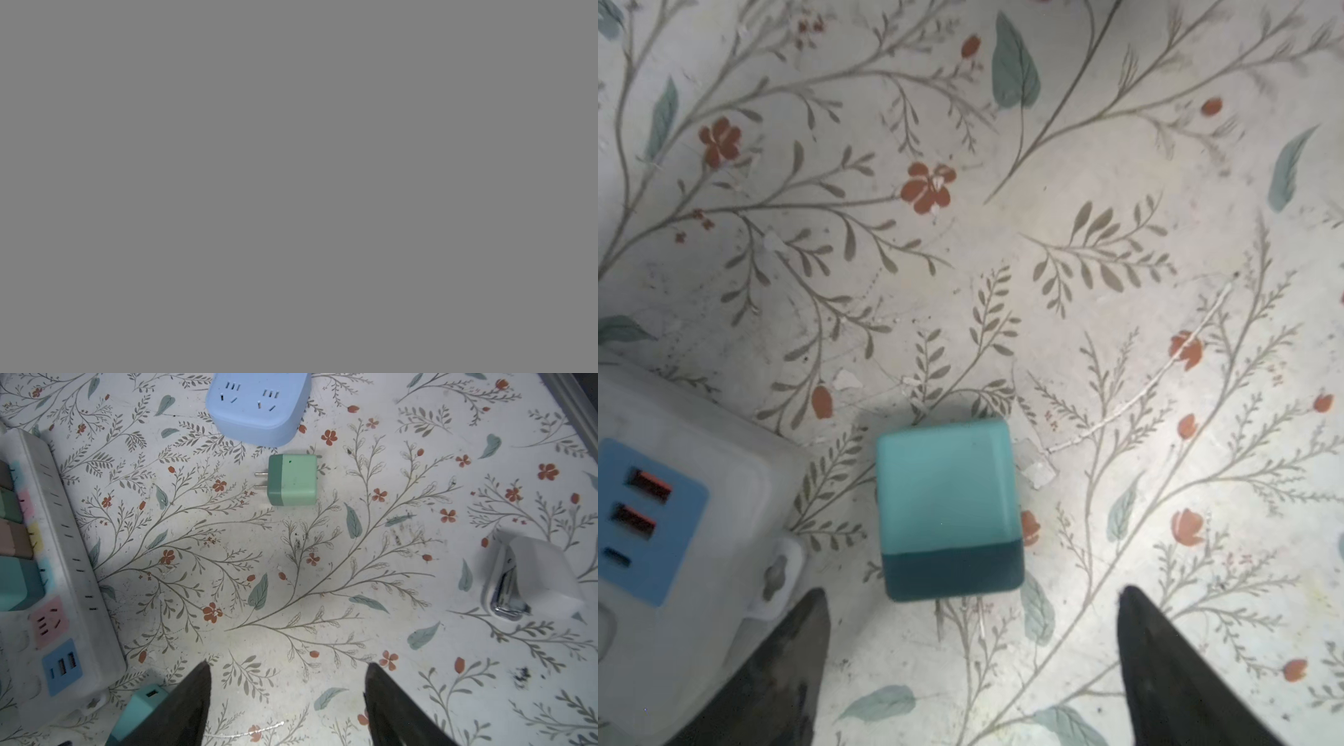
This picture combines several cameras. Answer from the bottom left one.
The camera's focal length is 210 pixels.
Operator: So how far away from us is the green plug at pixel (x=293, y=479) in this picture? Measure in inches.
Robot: ~7.5 in
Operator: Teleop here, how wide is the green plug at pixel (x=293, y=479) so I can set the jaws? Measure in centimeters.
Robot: ~4.6 cm
